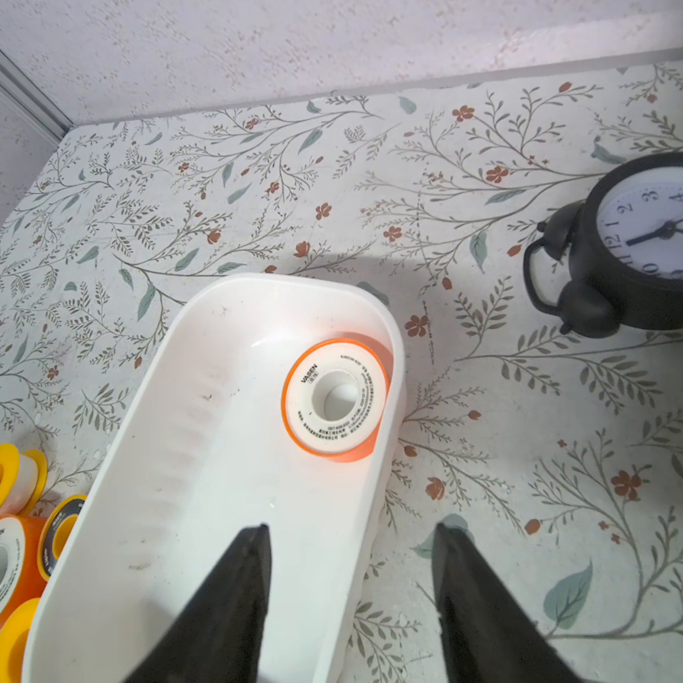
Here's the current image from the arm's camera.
If the picture stays fixed, which way must the frame move to put the alarm clock in the centre, left or right?
a. left
b. right
-> b. right
In the camera's view, which direction should the gripper travel to get farther from the alarm clock, left or right?
a. right
b. left
-> b. left
